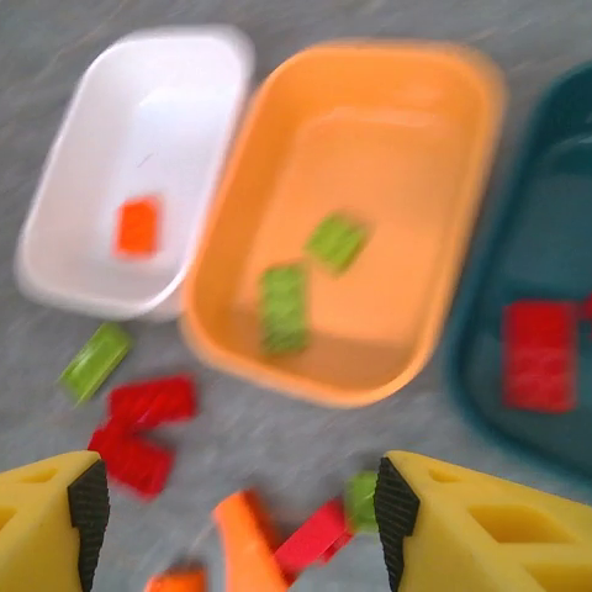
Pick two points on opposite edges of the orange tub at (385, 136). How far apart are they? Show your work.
Actual size: about 16.7 cm
Opposite edges: (226, 171), (465, 250)
Size in pixels = sqrt((465 - 226)^2 + (250 - 171)^2) = 252 px
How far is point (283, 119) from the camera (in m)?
0.384
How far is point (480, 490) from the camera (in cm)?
7.3
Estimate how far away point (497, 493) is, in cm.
7.2
